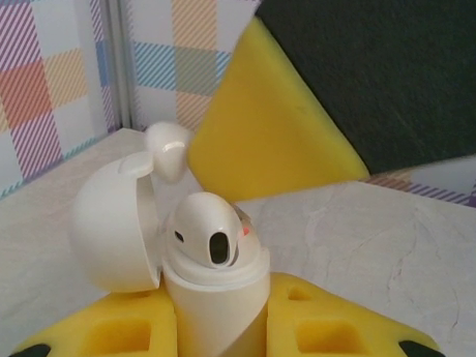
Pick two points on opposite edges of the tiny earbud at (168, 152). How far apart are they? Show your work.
True size ≈ 1.4 cm
Endpoints: (168, 122), (168, 182)
Size in the image = 182 − 122 = 60 px
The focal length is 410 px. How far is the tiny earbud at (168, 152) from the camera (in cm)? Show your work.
Distance from the camera = focal length × true size / size in the image = 410 × 1.4 / 60 = 9.6 cm
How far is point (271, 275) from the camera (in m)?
0.08
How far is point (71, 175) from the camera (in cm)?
64.8
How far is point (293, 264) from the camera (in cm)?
47.0
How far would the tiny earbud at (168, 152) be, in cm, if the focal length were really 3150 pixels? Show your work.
Distance from the camera = focal length × true size / size in the image = 3150 × 1.4 / 60 = 73.5 cm
